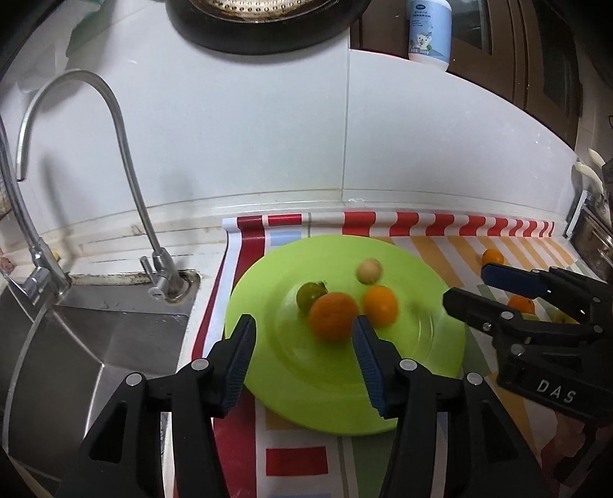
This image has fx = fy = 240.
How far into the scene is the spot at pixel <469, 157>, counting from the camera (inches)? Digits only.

10.4

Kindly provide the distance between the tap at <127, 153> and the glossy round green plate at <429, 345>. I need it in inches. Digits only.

12.5

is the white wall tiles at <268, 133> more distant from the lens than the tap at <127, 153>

Yes.

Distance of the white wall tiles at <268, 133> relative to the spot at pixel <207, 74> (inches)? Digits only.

4.2

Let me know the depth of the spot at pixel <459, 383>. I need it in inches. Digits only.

2.5

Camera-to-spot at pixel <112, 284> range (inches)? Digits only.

10.5

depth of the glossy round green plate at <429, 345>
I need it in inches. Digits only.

6.9

